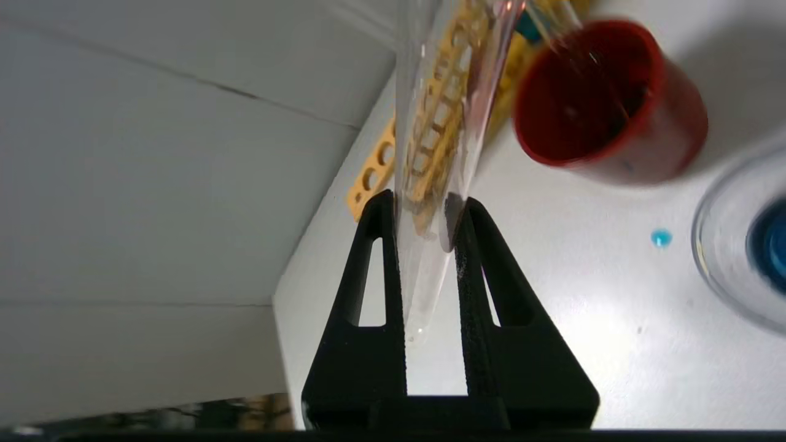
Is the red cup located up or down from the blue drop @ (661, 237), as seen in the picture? up
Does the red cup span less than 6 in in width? yes
